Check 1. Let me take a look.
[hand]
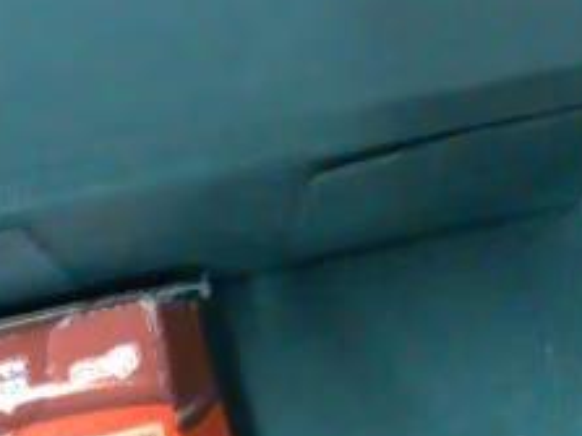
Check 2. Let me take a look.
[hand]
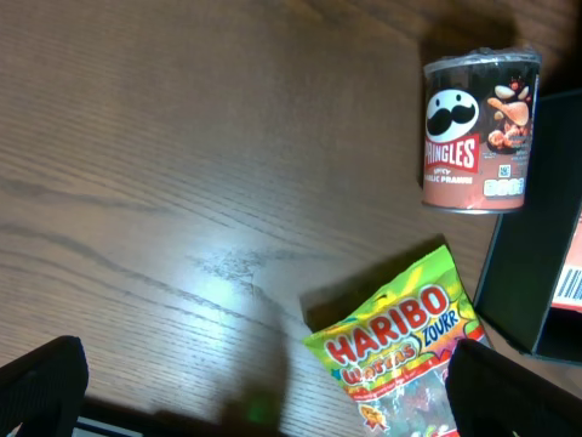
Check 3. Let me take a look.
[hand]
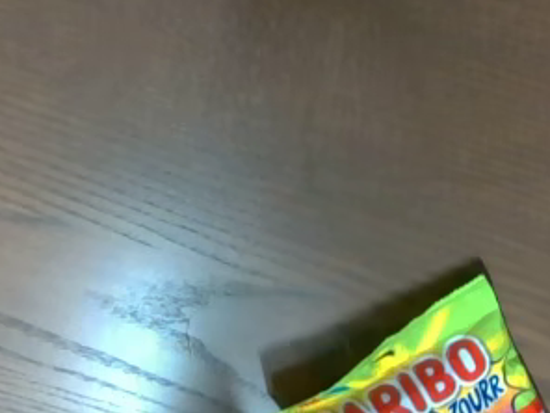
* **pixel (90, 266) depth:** 13.1 inches.
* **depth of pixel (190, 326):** 13.5 inches.
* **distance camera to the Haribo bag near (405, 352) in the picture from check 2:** 13.1 inches.
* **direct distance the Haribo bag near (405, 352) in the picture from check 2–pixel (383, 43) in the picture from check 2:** 9.8 inches.
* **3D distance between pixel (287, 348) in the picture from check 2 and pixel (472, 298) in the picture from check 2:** 6.6 inches.
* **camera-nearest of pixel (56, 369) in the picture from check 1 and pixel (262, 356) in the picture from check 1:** Pixel (56, 369) in the picture from check 1.
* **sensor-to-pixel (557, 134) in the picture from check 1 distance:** 5.1 inches.
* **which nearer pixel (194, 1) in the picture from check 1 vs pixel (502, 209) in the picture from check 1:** Pixel (194, 1) in the picture from check 1.
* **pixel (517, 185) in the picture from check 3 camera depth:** 13.4 inches.
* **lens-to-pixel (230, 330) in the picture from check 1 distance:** 7.5 inches.
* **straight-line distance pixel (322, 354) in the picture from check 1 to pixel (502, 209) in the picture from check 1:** 2.0 inches.
